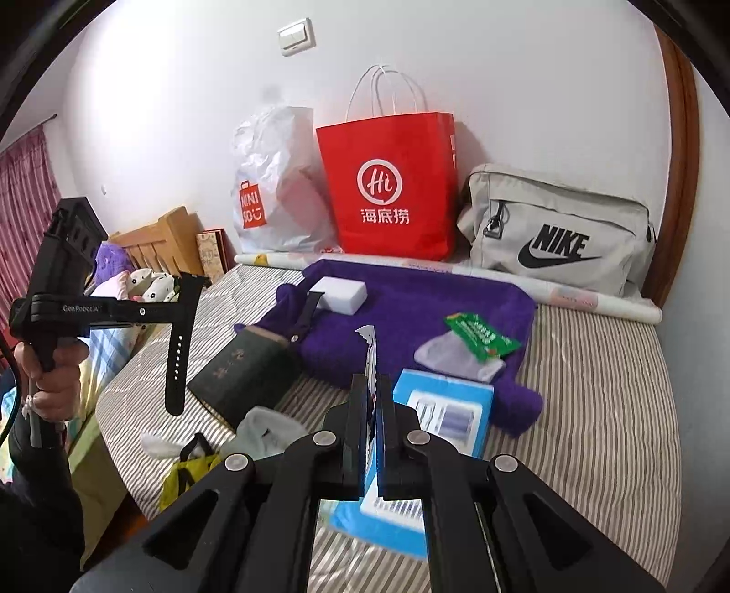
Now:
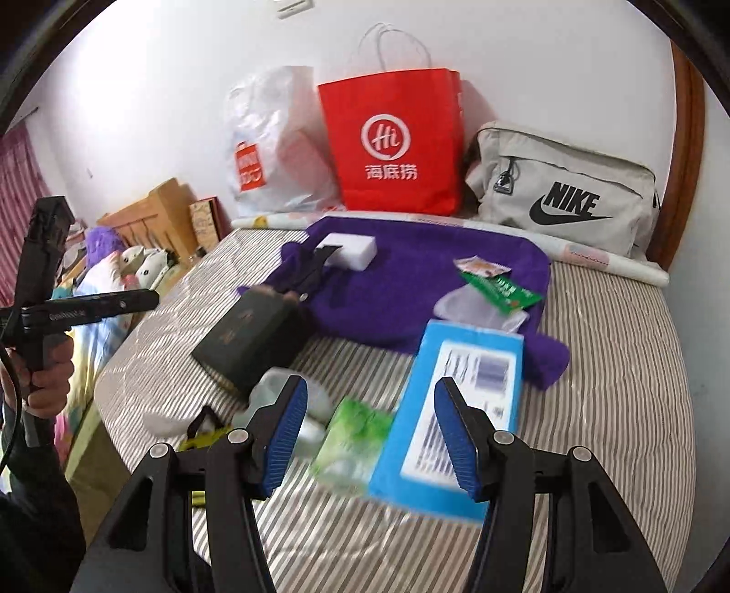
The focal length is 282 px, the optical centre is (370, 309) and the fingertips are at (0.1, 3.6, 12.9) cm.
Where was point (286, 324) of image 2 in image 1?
[276, 363]
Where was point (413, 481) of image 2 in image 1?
[373, 517]
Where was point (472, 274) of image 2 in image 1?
[456, 321]
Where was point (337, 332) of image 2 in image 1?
[323, 374]
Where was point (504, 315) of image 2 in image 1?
[482, 363]
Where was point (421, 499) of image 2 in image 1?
[380, 535]
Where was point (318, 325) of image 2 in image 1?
[306, 366]
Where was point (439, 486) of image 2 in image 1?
[397, 525]
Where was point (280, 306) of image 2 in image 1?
[271, 346]
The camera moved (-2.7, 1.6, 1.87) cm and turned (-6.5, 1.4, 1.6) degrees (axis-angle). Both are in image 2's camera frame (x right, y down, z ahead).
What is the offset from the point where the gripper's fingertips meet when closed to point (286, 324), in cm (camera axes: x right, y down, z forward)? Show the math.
Same point in image 1: (276, 363)
Lens distortion: too large to triangulate
Estimated depth ≈ 28.6 cm
Right of the camera ≈ -8.8 cm
Down from the camera ≈ 1.5 cm
From the fingertips = (right, down, depth) − fingertips = (-8.8, 1.5, 28.6) − (0.1, 3.6, 12.9) = (-8.9, -2.1, 15.7) cm
Between the fingers? no
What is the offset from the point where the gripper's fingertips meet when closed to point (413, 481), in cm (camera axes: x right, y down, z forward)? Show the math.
Same point in image 1: (373, 517)
Lens distortion: too large to triangulate
Estimated depth ≈ 15.3 cm
Right of the camera ≈ 2.7 cm
Down from the camera ≈ 10.8 cm
From the fingertips = (right, down, depth) − fingertips = (2.7, 10.8, 15.3) − (0.1, 3.6, 12.9) = (2.6, 7.2, 2.4) cm
Between the fingers? no
